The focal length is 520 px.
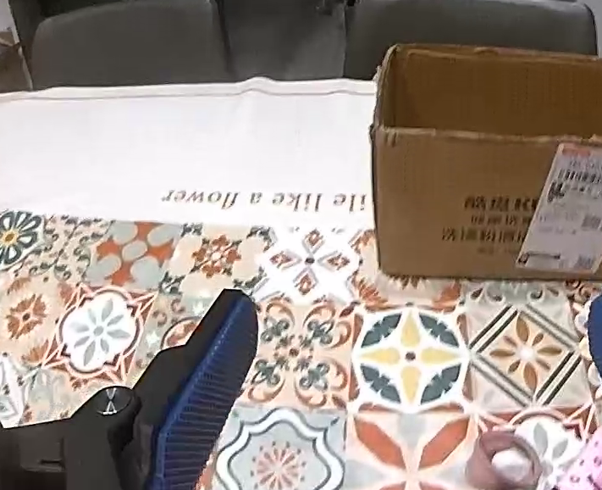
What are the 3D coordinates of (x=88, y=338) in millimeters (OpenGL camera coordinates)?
(-192, -87, -436)

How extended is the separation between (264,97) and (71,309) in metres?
0.39

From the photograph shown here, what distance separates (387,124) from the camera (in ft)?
1.35

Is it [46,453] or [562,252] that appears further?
[562,252]

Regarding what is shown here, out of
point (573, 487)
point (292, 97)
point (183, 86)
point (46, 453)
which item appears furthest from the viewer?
point (183, 86)

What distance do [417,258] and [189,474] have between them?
34.8 cm

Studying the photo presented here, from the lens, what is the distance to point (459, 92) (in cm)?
44.9

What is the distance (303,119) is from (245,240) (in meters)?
0.21

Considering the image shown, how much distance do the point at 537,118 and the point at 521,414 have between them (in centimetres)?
27.7

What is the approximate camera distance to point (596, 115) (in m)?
0.43

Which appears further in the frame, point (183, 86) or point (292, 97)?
point (183, 86)

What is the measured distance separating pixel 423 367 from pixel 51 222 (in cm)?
43.3

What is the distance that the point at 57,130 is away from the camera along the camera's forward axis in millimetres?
701

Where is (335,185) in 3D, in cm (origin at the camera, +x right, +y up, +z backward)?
(3.6, 6.2, -54.0)

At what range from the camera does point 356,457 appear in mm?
337

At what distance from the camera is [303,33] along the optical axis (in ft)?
8.24

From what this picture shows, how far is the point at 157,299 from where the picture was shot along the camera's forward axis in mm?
459

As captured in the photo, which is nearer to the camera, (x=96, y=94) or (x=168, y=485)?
(x=168, y=485)

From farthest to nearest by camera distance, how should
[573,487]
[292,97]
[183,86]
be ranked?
[183,86] > [292,97] > [573,487]

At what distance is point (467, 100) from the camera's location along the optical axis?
45.1cm

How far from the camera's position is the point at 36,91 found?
81.0 cm

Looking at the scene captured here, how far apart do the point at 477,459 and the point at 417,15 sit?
594 mm

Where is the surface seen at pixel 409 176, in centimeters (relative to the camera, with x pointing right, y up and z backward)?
(7.6, 4.8, -35.9)
